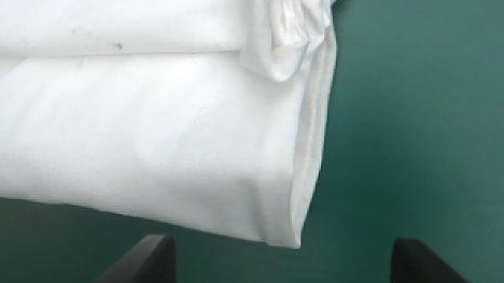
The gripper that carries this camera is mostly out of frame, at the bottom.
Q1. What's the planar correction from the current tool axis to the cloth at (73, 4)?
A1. In gripper coordinates, pointing the fingers straight at the cloth at (73, 4) calls for a shift of 7.7 centimeters to the left and 4.8 centimeters up.

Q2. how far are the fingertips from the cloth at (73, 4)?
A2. The Euclidean distance from the gripper fingertips to the cloth at (73, 4) is 13.6 centimeters.

